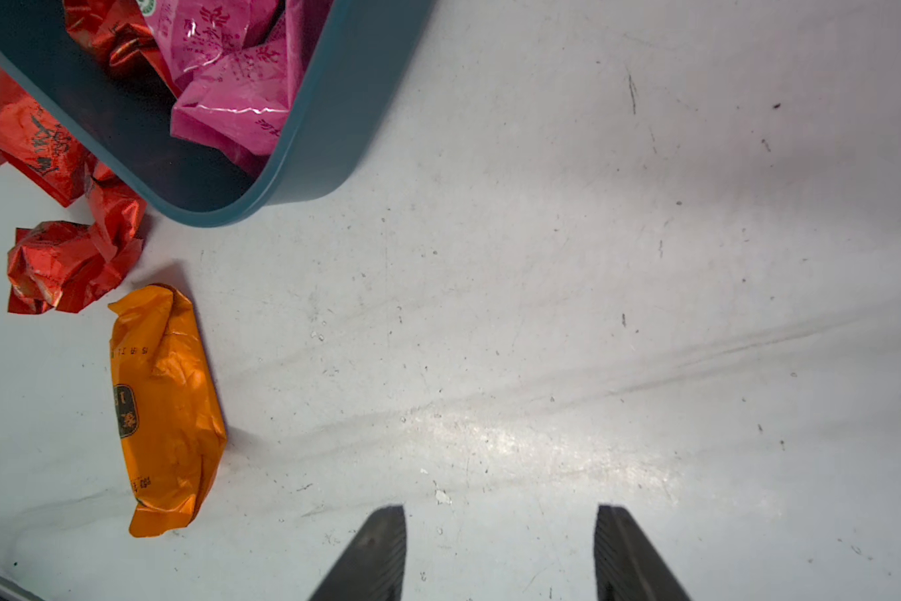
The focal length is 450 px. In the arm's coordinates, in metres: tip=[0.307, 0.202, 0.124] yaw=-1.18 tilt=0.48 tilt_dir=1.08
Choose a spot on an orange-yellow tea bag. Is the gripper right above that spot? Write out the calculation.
Orange-yellow tea bag: at (165, 392)
Going straight down, the gripper lands at: (583, 377)
Gap right in the image ≈ -0.239 m
Gap up in the image ≈ -0.028 m
Image right, in the arm's axes = (cos(yaw), sin(yaw)) = (cos(-1.18), sin(-1.18)) = (0.381, -0.925)
Image up, in the arm's axes = (-sin(yaw), cos(yaw)) = (0.925, 0.381)
Move = gap right · image right + gap up · image up = -0.239 · (0.381, -0.925) + (-0.028) · (0.925, 0.381) = (-0.117, 0.210) m
Target = tip + move = (0.307, 0.202) + (-0.117, 0.210) = (0.190, 0.412) m
Distance to move = √((-0.117)² + 0.210²) = 0.240 m
Lined up (within 0.02 m)? 0.240 ≥ 0.02, so no
